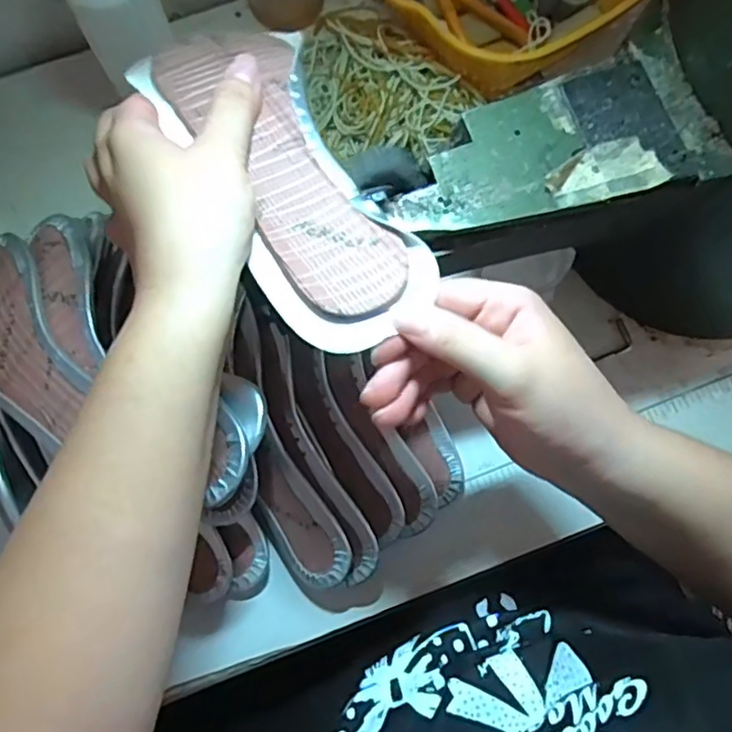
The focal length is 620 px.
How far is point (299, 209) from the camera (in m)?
0.291
